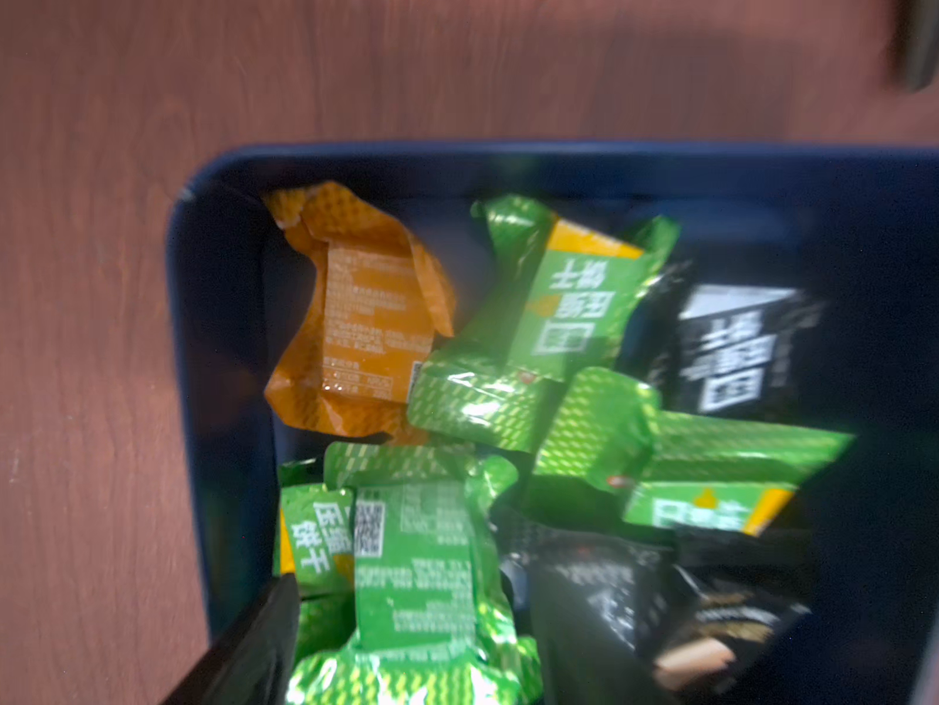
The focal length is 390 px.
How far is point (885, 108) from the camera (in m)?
0.133
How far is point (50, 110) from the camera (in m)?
0.126
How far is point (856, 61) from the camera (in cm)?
13.0
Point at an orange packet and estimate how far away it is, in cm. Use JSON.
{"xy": [381, 304], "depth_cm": 12.1}
